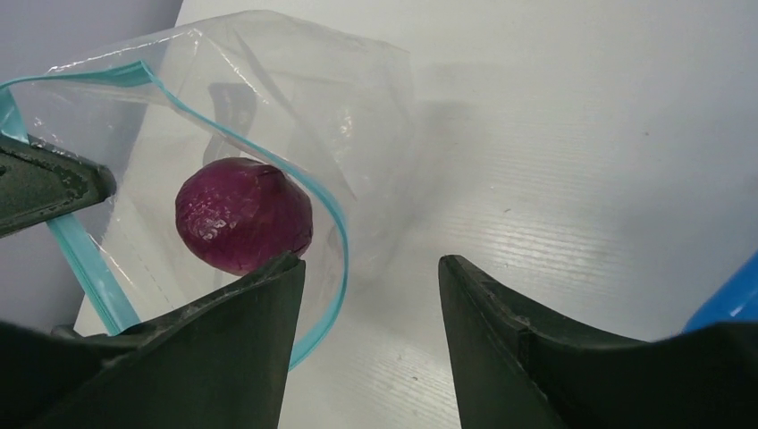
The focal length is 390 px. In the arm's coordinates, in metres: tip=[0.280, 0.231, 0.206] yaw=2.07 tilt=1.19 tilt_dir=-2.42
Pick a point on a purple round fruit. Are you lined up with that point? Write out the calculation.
Purple round fruit: pixel (243, 207)
Going straight down, the gripper lands at: (487, 289)
Error right in the picture ≈ -0.070 m
Error up in the picture ≈ 0.029 m
Picture right, in the arm's axes = (cos(yaw), sin(yaw)) = (cos(2.07), sin(2.07)) = (-0.479, 0.878)
Picture up, in the arm's axes = (-sin(yaw), cos(yaw)) = (-0.878, -0.479)
Move = error right * picture right + error up * picture up = -0.070 * (-0.479, 0.878) + 0.029 * (-0.878, -0.479) = (0.008, -0.075) m
Goal = tip + move = (0.280, 0.231) + (0.008, -0.075) = (0.288, 0.156) m
Length of the move = sqrt(0.008^2 + (-0.075)^2) = 0.075 m
Lined up (within 0.02 m)? 0.075 >= 0.02, so no
